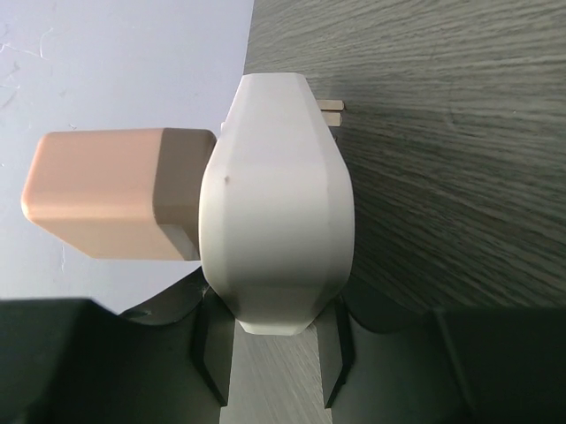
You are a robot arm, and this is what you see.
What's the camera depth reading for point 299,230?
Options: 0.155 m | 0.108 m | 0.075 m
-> 0.075 m
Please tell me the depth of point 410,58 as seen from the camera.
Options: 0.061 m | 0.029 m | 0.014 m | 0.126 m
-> 0.126 m
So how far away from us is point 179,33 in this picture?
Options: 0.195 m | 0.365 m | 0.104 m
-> 0.365 m
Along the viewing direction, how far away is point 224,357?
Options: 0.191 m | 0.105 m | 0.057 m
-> 0.105 m
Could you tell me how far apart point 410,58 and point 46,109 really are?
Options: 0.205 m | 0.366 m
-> 0.366 m
